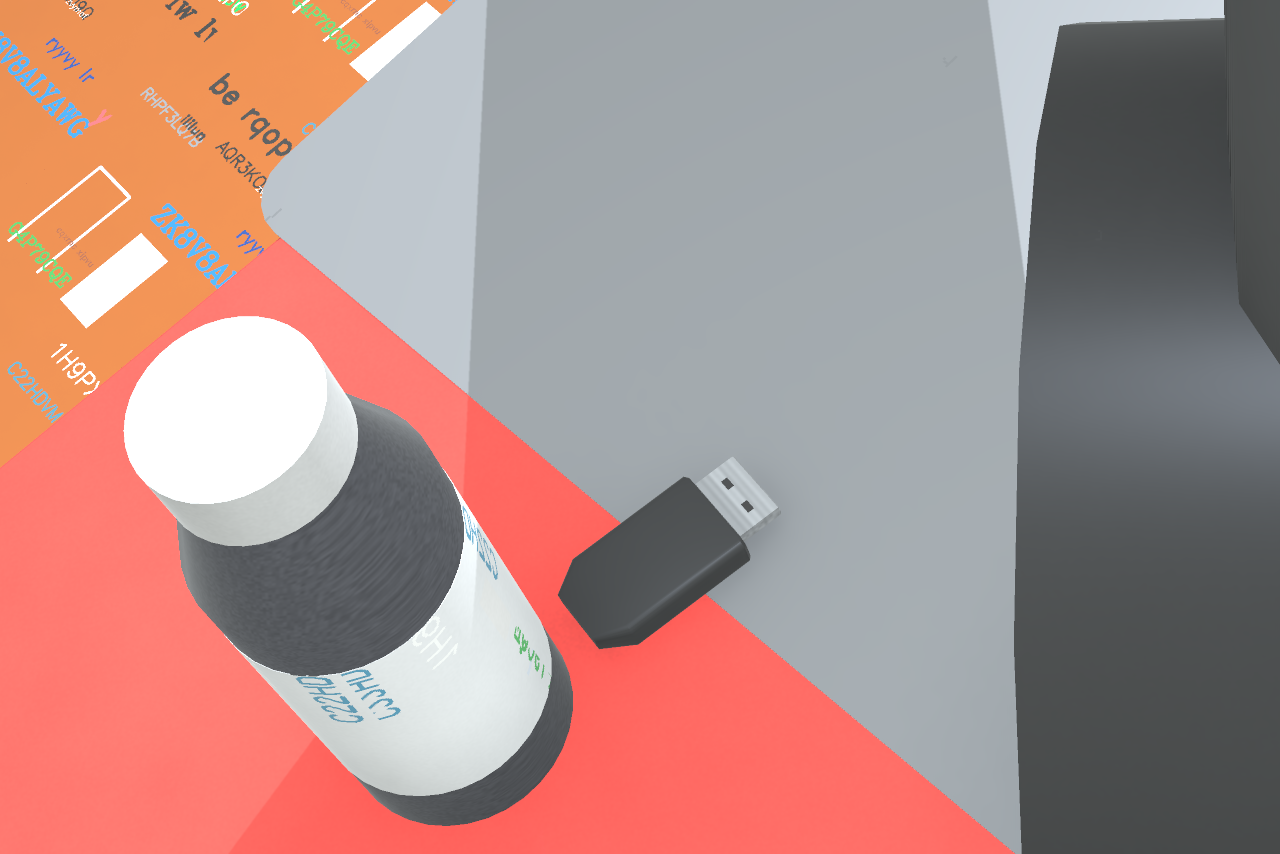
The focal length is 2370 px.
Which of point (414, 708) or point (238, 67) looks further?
point (238, 67)

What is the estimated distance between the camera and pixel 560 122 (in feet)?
1.586

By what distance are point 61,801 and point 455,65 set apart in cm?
17.2

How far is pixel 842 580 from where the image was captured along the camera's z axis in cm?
41.8

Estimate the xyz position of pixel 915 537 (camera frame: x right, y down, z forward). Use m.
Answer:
(0.049, 0.020, 0.419)

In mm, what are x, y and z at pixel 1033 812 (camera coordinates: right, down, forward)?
(36, 35, 214)

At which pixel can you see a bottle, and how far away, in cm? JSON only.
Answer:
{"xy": [349, 572], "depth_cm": 34.1}

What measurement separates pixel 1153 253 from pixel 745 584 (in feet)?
0.711

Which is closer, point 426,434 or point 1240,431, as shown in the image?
point 1240,431

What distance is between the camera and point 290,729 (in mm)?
429

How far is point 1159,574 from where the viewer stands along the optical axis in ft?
0.672

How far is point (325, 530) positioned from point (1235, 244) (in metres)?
0.163

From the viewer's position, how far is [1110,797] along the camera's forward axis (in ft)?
0.694

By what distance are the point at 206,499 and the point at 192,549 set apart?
2.4 cm

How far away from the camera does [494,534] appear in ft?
1.442

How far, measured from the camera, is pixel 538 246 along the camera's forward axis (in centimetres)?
46.9

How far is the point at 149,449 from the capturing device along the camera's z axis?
12.94 inches

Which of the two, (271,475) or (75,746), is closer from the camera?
(271,475)
